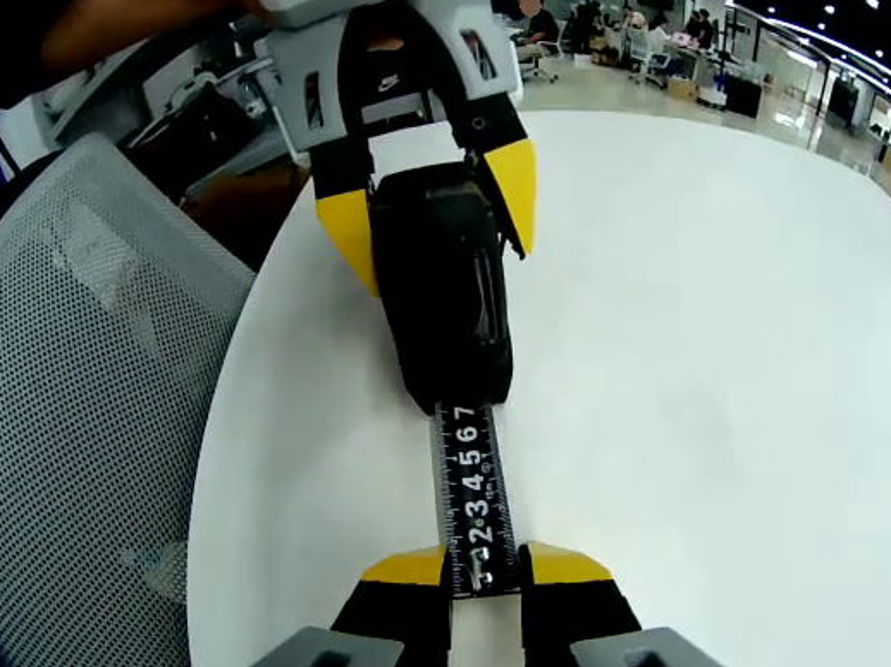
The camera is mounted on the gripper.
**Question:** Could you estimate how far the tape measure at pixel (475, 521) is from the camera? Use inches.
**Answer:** 4.8 in

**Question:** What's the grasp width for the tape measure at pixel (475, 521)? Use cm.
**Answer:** 2.4 cm

